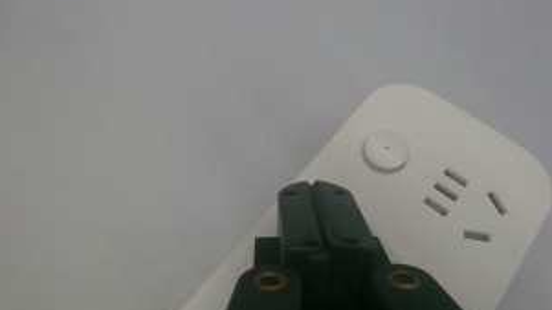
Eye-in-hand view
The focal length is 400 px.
> What gripper opening do I need for the round button in mm? Format: JSON
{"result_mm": 14}
